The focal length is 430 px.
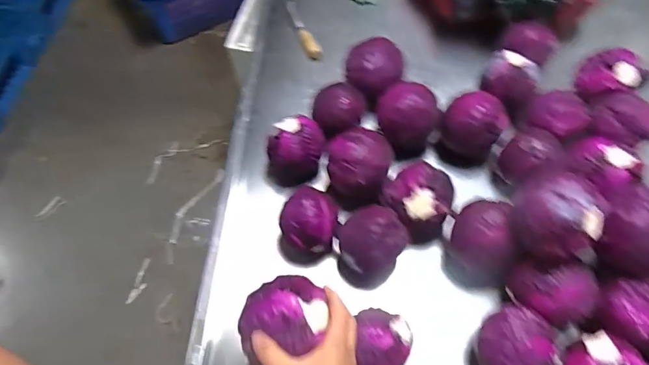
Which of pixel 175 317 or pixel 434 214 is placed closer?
pixel 434 214

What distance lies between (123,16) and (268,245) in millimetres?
1630

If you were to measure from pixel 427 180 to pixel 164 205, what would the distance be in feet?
3.814

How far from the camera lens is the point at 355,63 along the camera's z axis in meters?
0.778

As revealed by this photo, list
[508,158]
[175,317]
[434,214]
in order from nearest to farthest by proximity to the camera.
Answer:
[434,214] → [508,158] → [175,317]

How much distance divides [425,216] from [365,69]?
296 millimetres

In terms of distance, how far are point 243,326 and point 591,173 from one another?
0.527 metres

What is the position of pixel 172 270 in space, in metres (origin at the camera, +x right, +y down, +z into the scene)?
(-0.493, 0.286, 1.385)

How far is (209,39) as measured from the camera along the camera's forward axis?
6.709 feet

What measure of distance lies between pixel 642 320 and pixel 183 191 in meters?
1.376

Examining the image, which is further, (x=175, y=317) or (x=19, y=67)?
(x=19, y=67)

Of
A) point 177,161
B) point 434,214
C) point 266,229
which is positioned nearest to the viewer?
point 434,214

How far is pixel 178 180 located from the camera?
5.199 ft

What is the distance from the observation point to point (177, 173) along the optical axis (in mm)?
1597

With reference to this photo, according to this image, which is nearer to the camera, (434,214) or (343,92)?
(434,214)

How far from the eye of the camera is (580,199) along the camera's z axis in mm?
500

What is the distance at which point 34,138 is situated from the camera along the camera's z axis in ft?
5.775

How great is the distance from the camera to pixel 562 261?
0.530 m

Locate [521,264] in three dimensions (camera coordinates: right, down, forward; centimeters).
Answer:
(26.8, 11.2, 57.8)

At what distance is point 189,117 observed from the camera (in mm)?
1820

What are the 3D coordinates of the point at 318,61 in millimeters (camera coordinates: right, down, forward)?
(-13, -257, 903)

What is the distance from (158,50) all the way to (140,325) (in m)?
1.380

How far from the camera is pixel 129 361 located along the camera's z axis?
1213 millimetres
